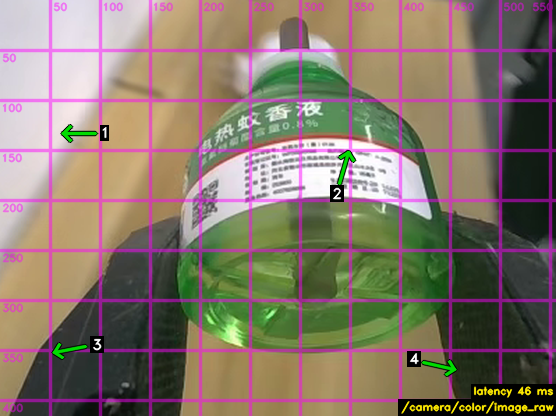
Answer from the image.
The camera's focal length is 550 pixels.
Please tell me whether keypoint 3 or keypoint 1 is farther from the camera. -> keypoint 1
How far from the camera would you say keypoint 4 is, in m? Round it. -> 0.09 metres
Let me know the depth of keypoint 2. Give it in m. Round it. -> 0.08 metres
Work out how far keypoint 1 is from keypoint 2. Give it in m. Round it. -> 0.30 metres
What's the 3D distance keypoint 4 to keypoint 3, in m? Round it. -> 0.06 metres
